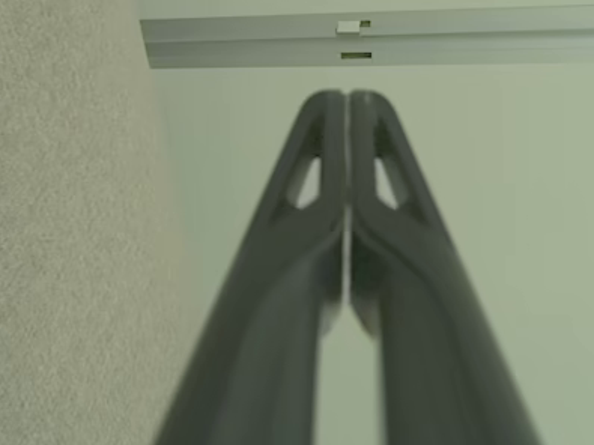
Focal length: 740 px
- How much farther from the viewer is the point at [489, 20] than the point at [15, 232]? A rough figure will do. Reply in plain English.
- 17 in, approximately.
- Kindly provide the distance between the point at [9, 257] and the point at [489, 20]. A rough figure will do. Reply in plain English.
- I'd say 23 in.
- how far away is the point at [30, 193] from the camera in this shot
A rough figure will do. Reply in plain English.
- The point at [30, 193] sits about 12 in away.
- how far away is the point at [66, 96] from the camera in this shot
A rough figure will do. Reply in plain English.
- 13 in.
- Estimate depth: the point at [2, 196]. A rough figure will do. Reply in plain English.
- Maybe 11 in.
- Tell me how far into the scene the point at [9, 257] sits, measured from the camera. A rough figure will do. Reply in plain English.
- Maybe 12 in.
